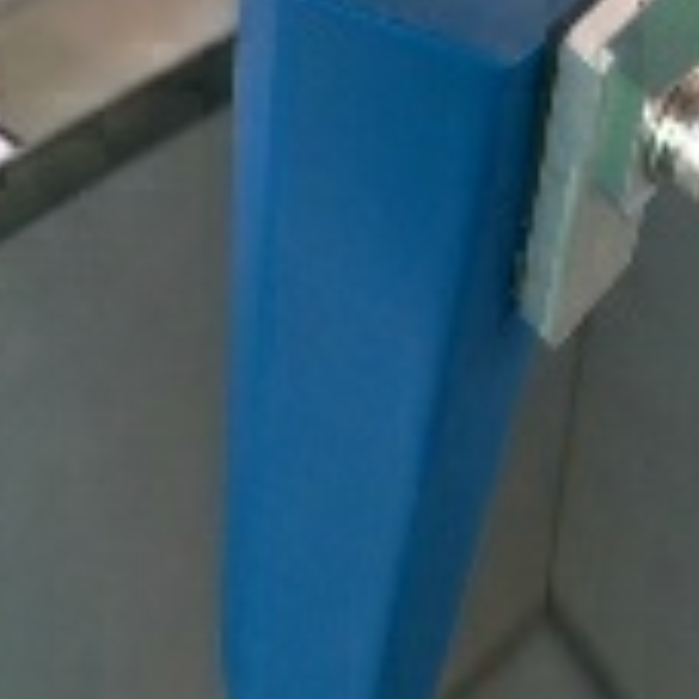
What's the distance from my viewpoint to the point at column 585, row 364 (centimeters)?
About 43.0 cm from the camera.
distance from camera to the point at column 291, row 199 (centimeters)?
Around 12.3 cm.
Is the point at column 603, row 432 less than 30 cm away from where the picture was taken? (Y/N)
N
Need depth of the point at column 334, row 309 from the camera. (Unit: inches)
Estimated at 5.1 in.
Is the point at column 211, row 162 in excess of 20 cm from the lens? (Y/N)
Y
